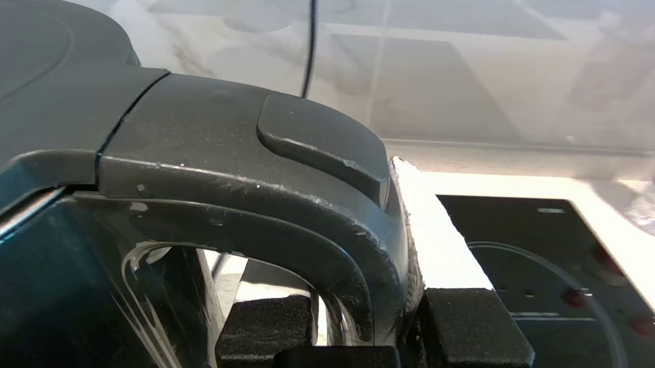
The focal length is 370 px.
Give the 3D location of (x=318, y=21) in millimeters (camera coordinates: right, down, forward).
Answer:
(-11, -191, 428)

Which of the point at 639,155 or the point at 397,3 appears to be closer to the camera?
the point at 397,3

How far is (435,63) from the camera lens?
46.7 cm

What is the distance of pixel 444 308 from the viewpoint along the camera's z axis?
7.0 cm

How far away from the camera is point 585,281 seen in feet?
1.336

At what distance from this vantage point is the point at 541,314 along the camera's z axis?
373 millimetres

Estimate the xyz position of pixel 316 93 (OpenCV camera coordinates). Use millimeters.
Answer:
(-15, -121, 484)

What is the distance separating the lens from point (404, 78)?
1.563 feet

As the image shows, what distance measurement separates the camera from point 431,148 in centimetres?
54.0

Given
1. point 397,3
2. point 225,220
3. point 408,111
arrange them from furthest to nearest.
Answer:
point 408,111
point 397,3
point 225,220

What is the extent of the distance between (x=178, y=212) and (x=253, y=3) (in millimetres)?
411

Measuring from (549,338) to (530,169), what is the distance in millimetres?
278

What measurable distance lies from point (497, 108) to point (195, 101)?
0.518m

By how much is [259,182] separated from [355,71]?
1.425 ft

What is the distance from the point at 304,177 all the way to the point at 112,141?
3.3cm

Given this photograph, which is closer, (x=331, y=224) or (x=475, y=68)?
(x=331, y=224)

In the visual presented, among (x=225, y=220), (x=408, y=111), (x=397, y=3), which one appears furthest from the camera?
(x=408, y=111)

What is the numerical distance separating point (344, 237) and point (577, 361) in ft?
1.279

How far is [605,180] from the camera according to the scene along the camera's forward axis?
56.6cm

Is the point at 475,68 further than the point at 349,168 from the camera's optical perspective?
Yes

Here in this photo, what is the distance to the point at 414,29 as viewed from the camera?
44.0 centimetres

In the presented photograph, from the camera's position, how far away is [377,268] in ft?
0.235

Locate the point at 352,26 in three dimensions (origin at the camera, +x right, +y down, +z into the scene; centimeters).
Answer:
(3.0, -18.7, 43.4)
